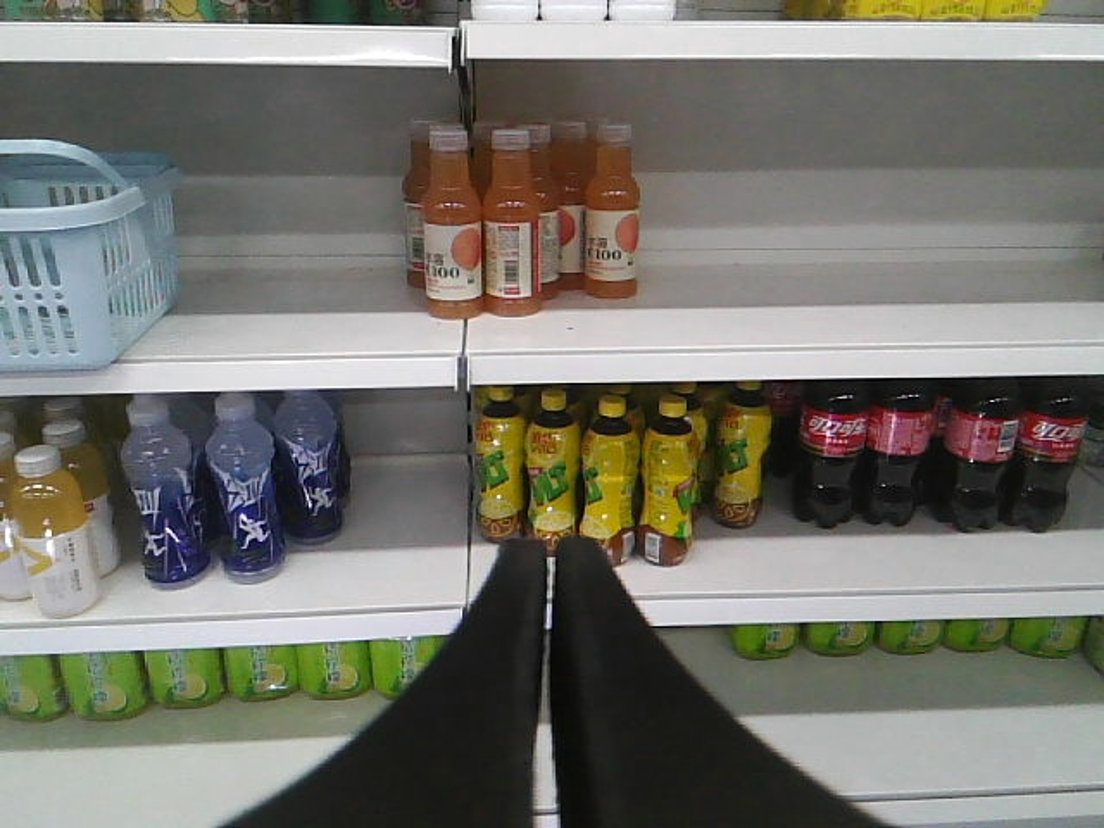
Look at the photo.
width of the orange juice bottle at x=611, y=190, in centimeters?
Around 5.8 centimeters across.
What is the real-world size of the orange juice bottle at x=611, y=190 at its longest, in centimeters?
Looks like 19.5 centimeters.
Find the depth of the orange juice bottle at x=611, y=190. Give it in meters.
That's 0.983 meters.
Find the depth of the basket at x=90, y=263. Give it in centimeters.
75.2 centimeters, roughly.
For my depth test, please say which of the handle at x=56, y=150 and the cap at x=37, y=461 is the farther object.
The cap lies farther out.
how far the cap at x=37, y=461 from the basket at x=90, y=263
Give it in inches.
Around 9.9 inches.
